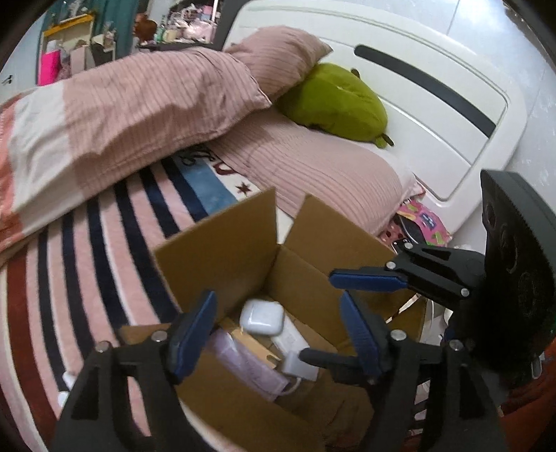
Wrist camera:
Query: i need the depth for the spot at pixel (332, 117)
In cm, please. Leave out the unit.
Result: 51.3
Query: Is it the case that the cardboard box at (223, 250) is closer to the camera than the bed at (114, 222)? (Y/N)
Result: Y
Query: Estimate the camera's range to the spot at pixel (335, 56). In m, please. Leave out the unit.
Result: 0.585
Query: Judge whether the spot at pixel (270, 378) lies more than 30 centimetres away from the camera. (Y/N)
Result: N
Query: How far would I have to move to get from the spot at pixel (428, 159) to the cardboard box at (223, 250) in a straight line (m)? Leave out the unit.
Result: 0.625
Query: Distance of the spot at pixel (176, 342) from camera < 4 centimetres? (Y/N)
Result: N
